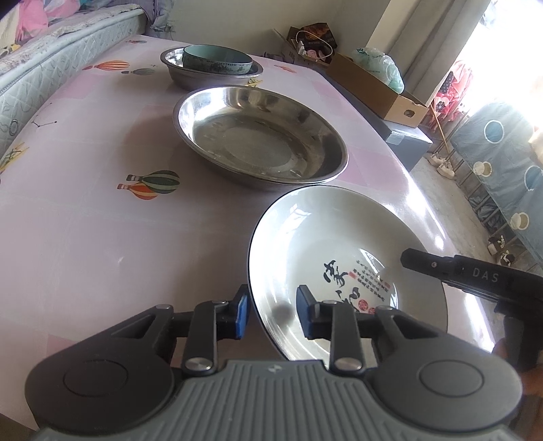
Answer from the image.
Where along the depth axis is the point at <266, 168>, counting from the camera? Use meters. I'd estimate 0.260 m.
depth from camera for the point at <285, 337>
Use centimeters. Around 13.8 cm.
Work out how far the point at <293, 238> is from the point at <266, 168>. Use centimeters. Roughly 9.9 cm in a straight line.
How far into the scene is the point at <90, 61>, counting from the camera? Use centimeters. Its depth is about 32.1 cm.
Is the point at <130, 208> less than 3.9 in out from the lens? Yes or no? no
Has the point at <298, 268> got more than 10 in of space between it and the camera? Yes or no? no
